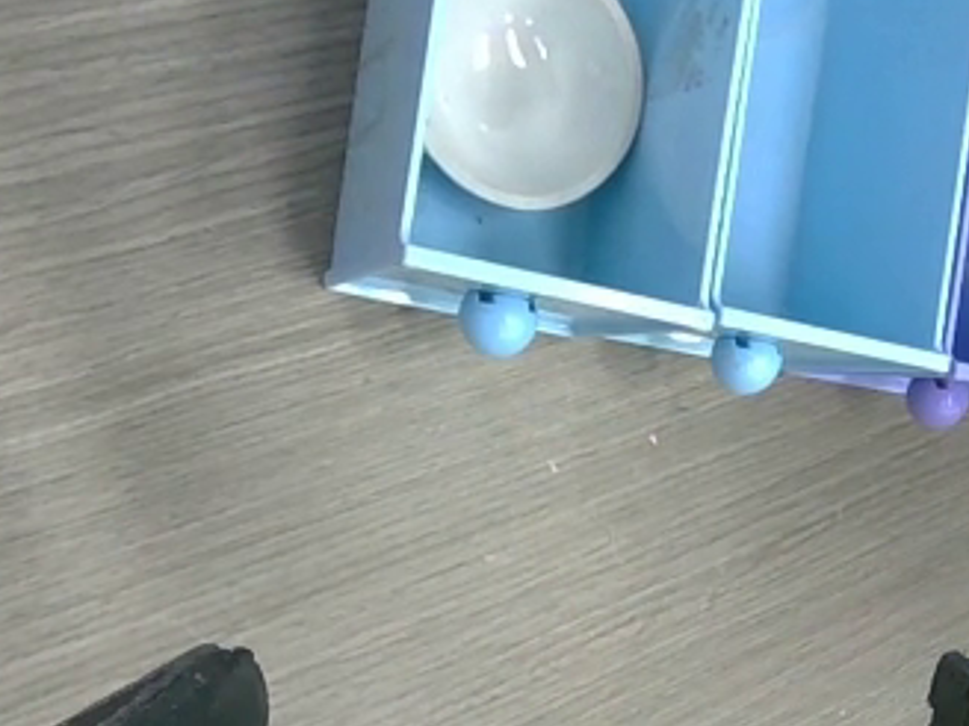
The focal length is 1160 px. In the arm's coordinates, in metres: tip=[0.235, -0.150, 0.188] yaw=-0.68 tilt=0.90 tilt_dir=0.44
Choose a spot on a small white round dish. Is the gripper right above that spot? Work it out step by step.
Small white round dish: at (536, 113)
Spot straight below the gripper: (274, 537)
Error right in the image ≈ 0.061 m
Error up in the image ≈ 0.109 m
Image right, in the arm's axes = (cos(yaw), sin(yaw)) = (cos(-0.68), sin(-0.68)) = (0.778, -0.629)
Image up, in the arm's axes = (-sin(yaw), cos(yaw)) = (0.629, 0.778)
Move = error right × image right + error up × image up = 0.061 × (0.778, -0.629) + 0.109 × (0.629, 0.778) = (0.116, 0.046) m
New position = tip + move = (0.235, -0.150) + (0.116, 0.046) = (0.351, -0.104) m
Length of the move = √(0.116² + 0.046²) = 0.125 m
Lined up (within 0.02 m)? 0.125 ≥ 0.02, so no
